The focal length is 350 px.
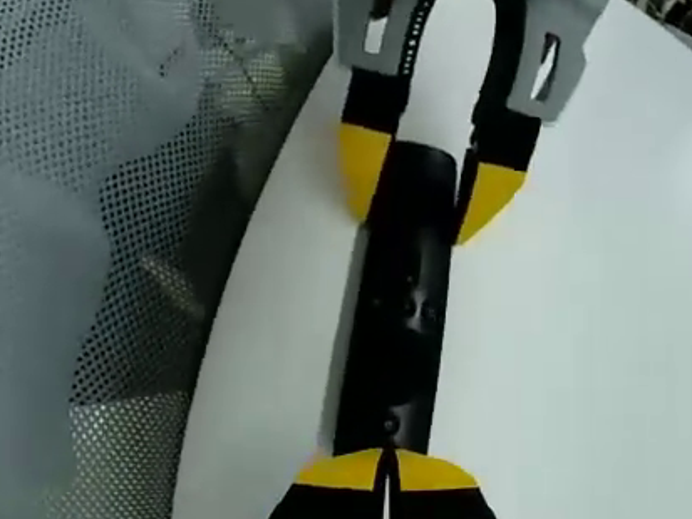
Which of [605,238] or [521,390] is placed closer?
[521,390]

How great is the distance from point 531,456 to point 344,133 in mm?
174

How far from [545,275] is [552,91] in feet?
0.333

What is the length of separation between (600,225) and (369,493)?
20.7 centimetres

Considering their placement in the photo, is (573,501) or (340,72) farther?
(340,72)

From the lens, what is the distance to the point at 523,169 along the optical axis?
131 mm

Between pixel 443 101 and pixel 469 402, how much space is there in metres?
0.181

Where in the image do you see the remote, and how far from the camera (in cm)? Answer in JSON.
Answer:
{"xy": [404, 298], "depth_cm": 14.5}

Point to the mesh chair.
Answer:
(46, 218)

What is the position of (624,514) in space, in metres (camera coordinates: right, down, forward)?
(0.162, 0.153, 0.117)

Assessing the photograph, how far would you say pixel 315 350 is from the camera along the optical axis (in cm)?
15.3

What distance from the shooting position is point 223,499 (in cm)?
12.7

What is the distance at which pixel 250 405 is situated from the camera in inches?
5.64

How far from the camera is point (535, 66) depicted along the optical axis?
0.102 meters

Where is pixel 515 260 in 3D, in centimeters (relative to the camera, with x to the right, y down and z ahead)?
(8.9, 0.0, 17.1)

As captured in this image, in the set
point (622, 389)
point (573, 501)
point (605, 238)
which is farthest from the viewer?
point (605, 238)

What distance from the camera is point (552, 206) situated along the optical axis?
0.184 metres

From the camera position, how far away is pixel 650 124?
228mm

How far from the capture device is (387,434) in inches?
4.98
